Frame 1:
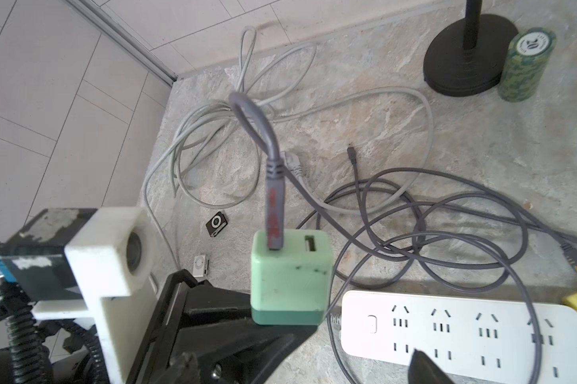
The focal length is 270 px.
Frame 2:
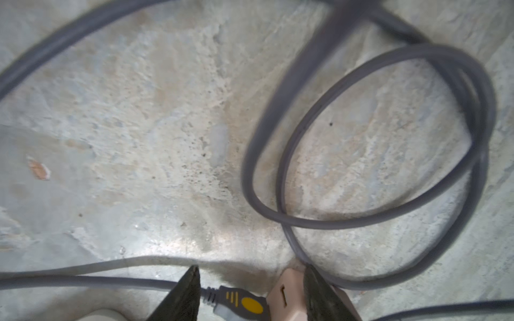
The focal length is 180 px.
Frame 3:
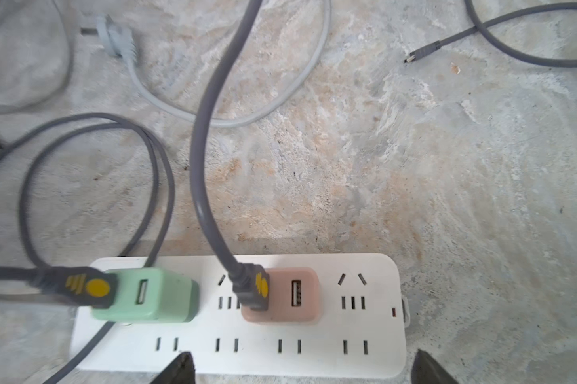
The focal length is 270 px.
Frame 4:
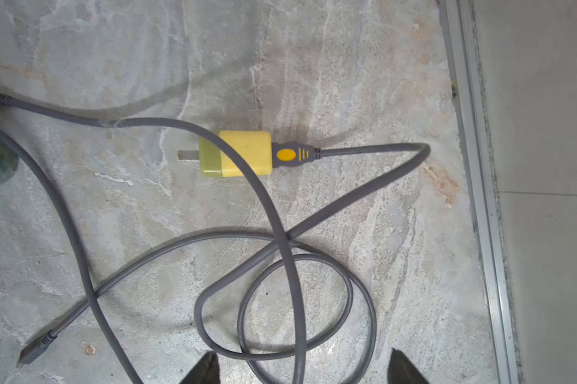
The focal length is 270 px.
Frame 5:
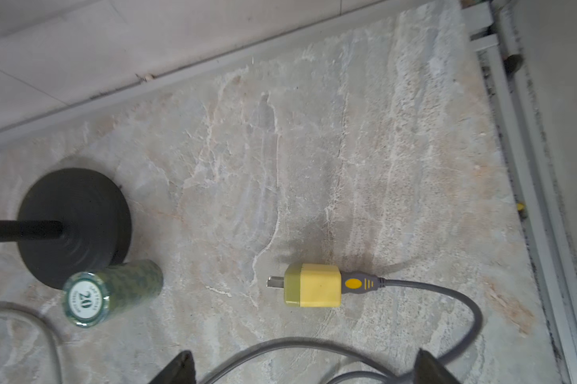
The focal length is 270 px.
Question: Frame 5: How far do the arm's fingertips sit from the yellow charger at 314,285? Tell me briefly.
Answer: Approximately 11.2 centimeters.

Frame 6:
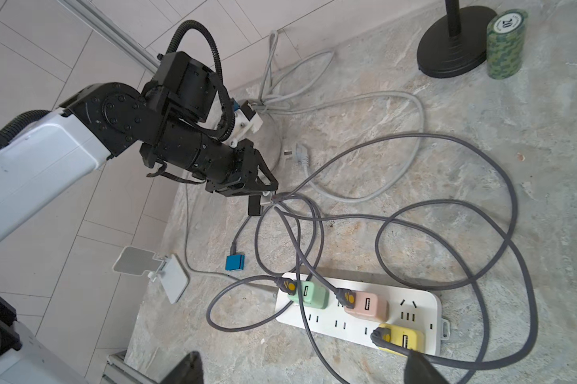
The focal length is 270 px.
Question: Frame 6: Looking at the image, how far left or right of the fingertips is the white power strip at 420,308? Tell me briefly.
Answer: Maybe 14.1 centimeters to the right.

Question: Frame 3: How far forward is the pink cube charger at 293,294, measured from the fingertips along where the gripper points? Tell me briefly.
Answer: Something like 4.6 centimeters.

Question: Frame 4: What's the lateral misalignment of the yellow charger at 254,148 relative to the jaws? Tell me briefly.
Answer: About 3.1 centimeters to the left.

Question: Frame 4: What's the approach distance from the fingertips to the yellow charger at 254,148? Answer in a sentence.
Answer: That'd be 11.0 centimeters.

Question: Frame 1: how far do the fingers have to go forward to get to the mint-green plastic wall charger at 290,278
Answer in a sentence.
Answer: The mint-green plastic wall charger at 290,278 is 4.6 centimeters ahead.

